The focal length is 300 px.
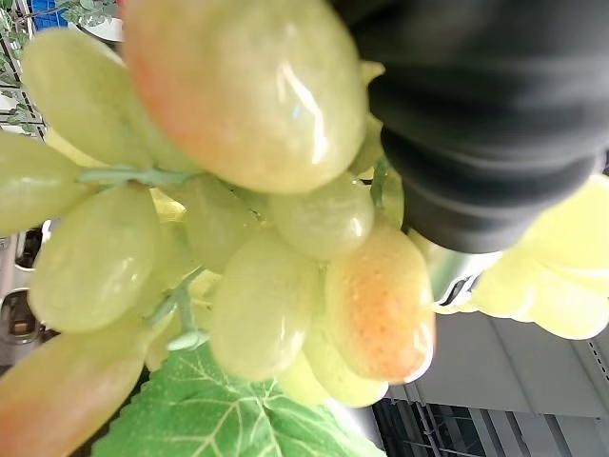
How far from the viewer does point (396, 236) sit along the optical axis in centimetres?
7.8

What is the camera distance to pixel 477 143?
5.2cm

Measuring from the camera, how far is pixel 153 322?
0.086 meters

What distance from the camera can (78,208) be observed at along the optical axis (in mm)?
76

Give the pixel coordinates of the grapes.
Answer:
(238, 287)

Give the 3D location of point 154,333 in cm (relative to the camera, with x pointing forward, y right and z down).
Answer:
(8.7, -4.5, 2.6)

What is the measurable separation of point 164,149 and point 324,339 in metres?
0.066

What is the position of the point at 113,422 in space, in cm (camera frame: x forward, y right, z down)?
(11.9, -7.8, 7.0)

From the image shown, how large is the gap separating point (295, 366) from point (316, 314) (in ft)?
0.080

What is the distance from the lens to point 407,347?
0.238 ft

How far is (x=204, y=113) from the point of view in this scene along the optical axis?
0.053 metres

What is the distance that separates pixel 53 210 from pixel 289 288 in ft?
0.205

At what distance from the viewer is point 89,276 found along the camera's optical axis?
7.2 centimetres

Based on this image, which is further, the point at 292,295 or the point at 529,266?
the point at 529,266

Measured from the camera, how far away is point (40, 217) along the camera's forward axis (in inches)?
2.91

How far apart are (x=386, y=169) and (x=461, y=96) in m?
0.036

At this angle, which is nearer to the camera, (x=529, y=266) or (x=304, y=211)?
(x=304, y=211)

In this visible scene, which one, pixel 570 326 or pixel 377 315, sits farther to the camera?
pixel 570 326
